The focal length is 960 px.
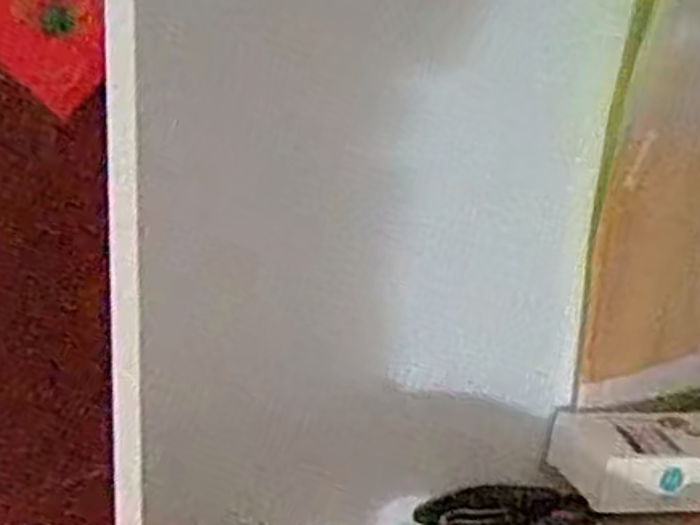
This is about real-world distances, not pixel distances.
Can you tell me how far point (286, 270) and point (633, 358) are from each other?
0.681 feet

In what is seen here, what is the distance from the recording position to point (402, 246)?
1.387ft

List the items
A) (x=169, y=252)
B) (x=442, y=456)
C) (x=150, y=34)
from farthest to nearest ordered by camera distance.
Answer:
(x=442, y=456), (x=169, y=252), (x=150, y=34)

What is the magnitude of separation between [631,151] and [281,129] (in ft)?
0.617

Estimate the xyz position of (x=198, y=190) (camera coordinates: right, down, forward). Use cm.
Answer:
(-5.5, -2.6, 34.5)

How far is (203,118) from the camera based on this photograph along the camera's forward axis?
1.106 ft

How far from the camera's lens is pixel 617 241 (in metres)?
0.471

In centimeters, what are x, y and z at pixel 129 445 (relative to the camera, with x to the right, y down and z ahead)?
(-8.1, 6.6, 35.4)

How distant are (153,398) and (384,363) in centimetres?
11.6

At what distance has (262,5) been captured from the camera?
1.133 feet

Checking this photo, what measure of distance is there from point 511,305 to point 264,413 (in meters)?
0.141

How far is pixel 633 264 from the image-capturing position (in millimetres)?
481

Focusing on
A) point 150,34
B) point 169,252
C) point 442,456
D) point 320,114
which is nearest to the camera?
point 150,34

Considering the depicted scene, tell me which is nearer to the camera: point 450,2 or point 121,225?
point 121,225

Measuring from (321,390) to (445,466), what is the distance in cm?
8.2

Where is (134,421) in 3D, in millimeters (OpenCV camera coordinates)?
(-78, 57, 350)

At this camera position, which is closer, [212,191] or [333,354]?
[212,191]

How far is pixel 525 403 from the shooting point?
477 mm

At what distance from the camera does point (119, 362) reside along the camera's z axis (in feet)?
1.164

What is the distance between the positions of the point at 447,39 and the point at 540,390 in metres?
0.183

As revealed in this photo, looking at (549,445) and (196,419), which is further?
(549,445)

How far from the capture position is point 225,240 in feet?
1.183

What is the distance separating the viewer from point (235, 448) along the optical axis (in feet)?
1.256
